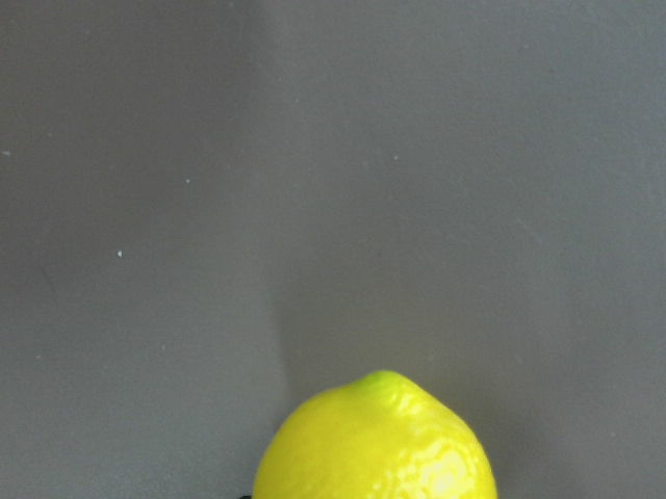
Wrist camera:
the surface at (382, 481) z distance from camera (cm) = 11.4
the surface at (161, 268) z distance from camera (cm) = 15.8
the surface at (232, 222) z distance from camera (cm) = 15.6
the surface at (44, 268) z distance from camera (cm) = 16.0
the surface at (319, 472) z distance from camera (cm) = 11.8
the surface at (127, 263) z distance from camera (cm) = 15.8
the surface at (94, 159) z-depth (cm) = 15.7
